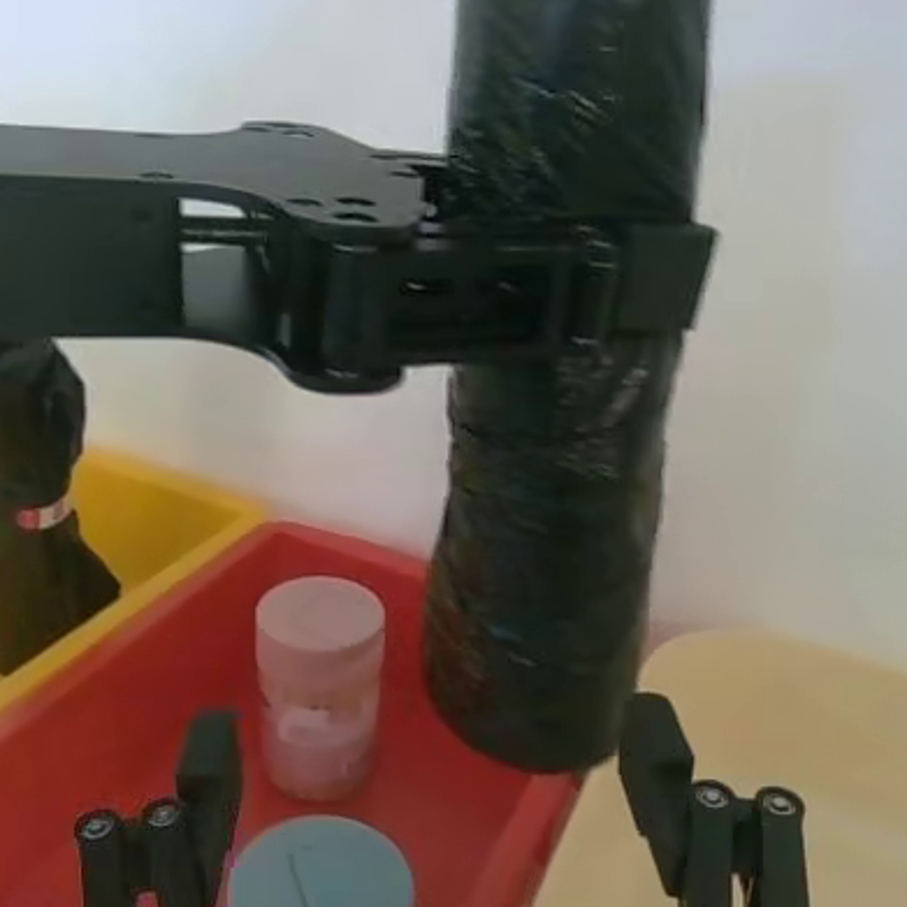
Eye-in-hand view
For a 10 cm opening, is the pink jar at 321,625 narrow enough?
Answer:
Yes.
Could you tell me how long the pink jar at 321,625 is in the real world? Use a full sentence.
Answer:
The span of the pink jar at 321,625 along its longest direction is 9.0 cm.
